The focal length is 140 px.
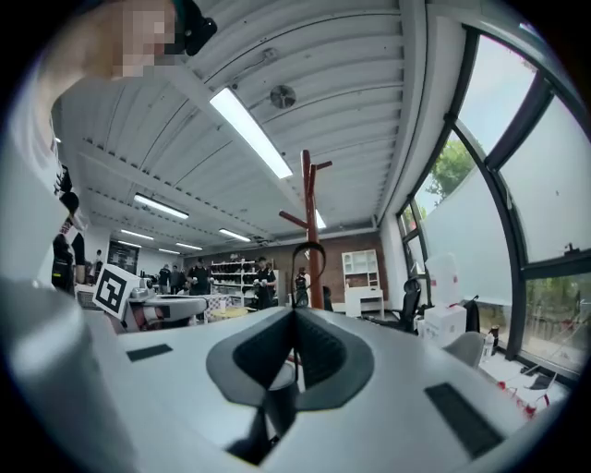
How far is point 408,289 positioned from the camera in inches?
54.28

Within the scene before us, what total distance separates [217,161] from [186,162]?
542 millimetres

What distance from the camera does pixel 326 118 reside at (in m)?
1.331

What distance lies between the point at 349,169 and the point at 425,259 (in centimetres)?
209.0

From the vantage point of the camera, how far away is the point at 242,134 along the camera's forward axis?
1.114 meters

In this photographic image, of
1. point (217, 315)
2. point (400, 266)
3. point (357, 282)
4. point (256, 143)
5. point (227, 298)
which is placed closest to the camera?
point (256, 143)

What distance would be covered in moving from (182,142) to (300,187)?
82.97 inches

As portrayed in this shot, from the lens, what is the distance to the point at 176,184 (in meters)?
2.134

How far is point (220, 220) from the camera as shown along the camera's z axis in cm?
350.4

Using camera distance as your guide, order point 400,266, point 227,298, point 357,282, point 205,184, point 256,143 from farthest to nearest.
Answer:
point 357,282 > point 227,298 > point 400,266 > point 205,184 > point 256,143

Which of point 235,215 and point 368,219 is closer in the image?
point 235,215

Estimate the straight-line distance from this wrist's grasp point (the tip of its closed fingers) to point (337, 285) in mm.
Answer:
4766

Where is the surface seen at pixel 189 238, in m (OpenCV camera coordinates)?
(-4.265, 0.080, 4.776)

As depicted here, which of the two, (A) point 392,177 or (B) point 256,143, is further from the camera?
(A) point 392,177

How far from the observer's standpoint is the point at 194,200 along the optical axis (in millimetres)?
2698

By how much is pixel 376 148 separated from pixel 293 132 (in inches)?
48.82

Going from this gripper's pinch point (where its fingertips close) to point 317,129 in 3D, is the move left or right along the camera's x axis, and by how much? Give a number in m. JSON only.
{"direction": "right", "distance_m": 0.264}

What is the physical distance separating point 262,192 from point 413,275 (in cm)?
385.0

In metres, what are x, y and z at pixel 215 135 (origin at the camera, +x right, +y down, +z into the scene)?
(-1.041, -1.306, 1.411)

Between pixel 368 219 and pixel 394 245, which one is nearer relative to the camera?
pixel 394 245

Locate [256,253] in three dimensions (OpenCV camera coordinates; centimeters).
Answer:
(-162.3, 67.6, 546.0)

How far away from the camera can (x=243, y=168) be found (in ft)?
6.781

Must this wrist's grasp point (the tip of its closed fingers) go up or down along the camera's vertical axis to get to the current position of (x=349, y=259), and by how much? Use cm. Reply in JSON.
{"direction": "down", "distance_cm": 66.4}

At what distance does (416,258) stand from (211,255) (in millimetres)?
7089

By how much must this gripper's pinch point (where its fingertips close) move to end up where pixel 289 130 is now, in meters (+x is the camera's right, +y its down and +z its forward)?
(-0.081, -1.367, 1.375)

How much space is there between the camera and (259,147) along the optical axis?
1286 millimetres

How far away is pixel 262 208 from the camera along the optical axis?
3.358 m
